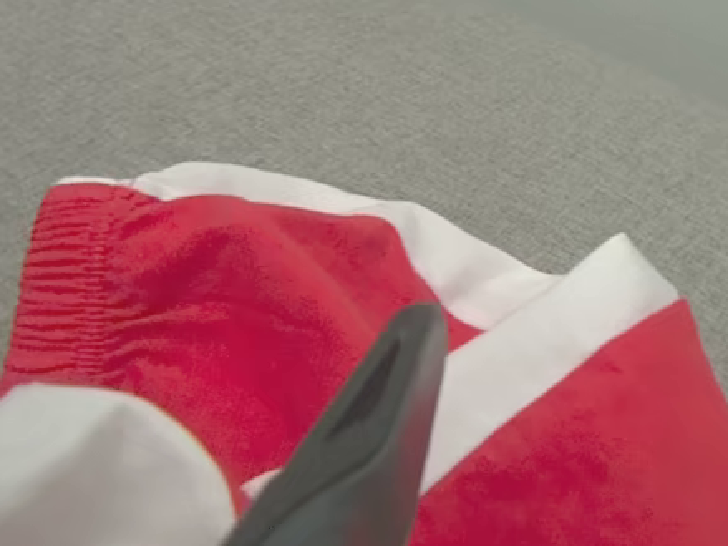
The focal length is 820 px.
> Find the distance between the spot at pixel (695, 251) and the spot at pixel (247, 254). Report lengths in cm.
13.5 centimeters
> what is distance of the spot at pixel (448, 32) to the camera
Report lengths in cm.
33.0 centimeters
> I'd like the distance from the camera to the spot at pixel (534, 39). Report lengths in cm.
33.2 centimeters
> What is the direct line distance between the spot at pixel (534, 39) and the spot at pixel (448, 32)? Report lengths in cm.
3.6 centimeters
